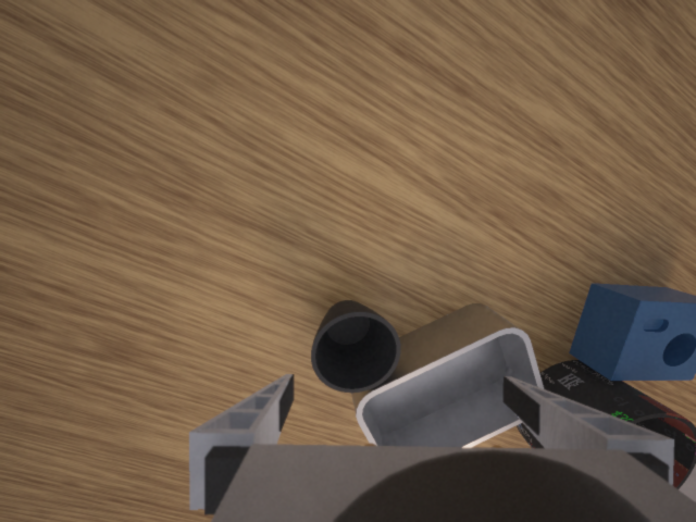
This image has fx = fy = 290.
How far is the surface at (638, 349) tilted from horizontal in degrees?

About 0°.

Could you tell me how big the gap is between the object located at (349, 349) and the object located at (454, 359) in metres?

About 0.005 meters.

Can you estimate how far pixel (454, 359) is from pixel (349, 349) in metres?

About 0.100 meters.

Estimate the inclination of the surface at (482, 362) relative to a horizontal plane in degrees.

About 0°.

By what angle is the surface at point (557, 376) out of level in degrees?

About 87°.

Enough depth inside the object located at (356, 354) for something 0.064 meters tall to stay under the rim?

No.

